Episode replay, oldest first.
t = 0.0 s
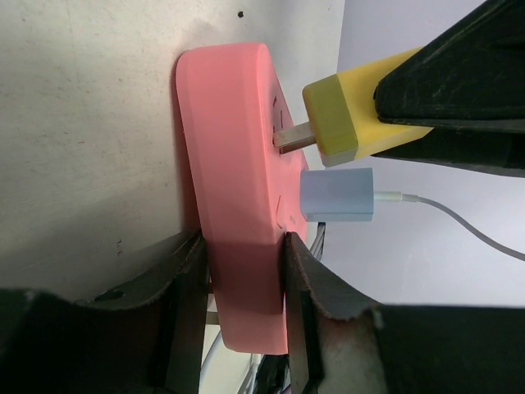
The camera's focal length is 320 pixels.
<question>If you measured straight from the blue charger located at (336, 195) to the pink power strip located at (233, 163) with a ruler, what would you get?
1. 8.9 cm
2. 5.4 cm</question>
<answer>1. 8.9 cm</answer>
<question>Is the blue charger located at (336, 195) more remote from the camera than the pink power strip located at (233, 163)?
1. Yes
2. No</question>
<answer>1. Yes</answer>
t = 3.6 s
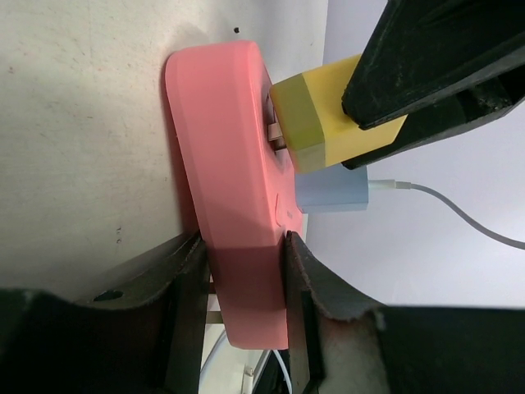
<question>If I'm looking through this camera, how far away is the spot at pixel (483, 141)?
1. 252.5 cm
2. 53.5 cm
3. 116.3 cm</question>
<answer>2. 53.5 cm</answer>
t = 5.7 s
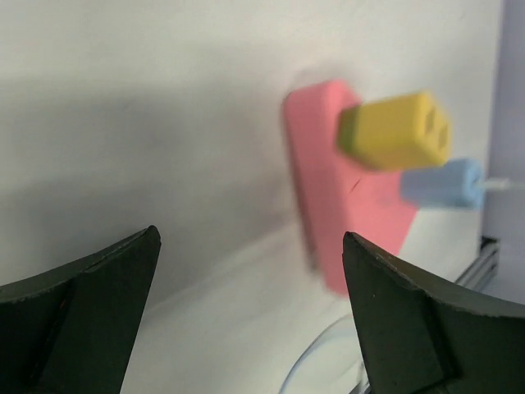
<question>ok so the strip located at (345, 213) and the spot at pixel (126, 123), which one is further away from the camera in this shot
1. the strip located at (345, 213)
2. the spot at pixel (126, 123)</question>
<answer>1. the strip located at (345, 213)</answer>
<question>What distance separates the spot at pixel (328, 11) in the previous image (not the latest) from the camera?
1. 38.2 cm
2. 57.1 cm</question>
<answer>2. 57.1 cm</answer>
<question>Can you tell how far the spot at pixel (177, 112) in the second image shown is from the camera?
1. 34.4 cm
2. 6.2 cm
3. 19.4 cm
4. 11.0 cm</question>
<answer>4. 11.0 cm</answer>
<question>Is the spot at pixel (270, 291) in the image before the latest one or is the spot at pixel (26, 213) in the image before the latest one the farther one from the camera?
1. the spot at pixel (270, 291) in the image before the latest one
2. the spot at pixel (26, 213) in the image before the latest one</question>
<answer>1. the spot at pixel (270, 291) in the image before the latest one</answer>
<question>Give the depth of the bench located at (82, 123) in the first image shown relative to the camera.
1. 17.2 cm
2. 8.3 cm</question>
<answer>2. 8.3 cm</answer>
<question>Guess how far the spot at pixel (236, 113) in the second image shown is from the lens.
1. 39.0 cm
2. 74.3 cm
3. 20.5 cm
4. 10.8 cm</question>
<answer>4. 10.8 cm</answer>
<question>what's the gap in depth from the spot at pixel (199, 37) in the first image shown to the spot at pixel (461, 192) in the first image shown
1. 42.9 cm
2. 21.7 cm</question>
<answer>1. 42.9 cm</answer>
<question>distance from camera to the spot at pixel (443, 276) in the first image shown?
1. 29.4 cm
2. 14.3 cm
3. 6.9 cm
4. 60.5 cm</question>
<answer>4. 60.5 cm</answer>
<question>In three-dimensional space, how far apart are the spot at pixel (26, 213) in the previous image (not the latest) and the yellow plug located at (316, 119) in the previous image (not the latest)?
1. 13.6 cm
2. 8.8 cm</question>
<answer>2. 8.8 cm</answer>
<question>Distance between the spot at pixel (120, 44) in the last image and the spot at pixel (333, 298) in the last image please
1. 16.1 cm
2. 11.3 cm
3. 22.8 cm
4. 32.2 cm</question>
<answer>3. 22.8 cm</answer>
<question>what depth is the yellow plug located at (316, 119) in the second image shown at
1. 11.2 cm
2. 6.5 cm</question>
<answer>1. 11.2 cm</answer>
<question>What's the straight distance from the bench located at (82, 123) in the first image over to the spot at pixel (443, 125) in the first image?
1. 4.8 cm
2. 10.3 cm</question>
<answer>2. 10.3 cm</answer>
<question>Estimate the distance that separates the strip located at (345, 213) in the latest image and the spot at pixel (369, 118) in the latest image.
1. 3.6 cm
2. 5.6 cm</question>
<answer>2. 5.6 cm</answer>
